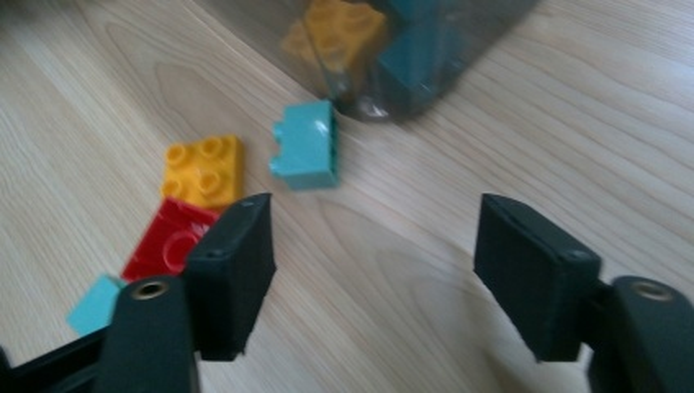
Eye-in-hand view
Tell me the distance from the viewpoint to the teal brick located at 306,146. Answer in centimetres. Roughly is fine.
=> It's roughly 13 cm from the lens.
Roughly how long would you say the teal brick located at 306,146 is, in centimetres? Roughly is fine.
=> Roughly 3 cm at its longest.
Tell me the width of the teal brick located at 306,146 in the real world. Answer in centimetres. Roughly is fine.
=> Best guess: 2 cm.
